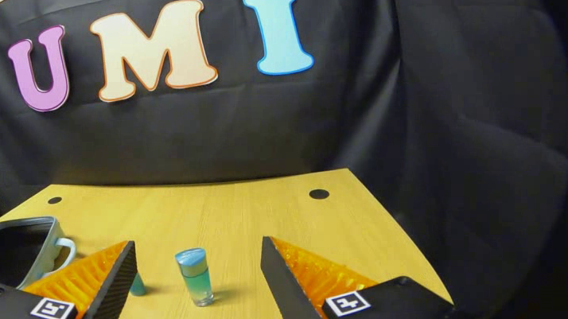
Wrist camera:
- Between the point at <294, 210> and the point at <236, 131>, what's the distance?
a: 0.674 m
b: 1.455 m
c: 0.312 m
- c: 0.312 m
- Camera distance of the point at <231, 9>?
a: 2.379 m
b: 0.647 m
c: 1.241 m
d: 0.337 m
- b: 0.647 m
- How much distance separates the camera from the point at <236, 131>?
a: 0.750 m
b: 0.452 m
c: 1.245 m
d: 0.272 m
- a: 0.750 m
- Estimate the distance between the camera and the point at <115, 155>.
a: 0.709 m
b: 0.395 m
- a: 0.709 m
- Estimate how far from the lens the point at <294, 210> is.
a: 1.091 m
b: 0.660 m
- b: 0.660 m
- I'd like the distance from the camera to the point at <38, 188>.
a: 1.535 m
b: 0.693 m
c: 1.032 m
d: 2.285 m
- b: 0.693 m
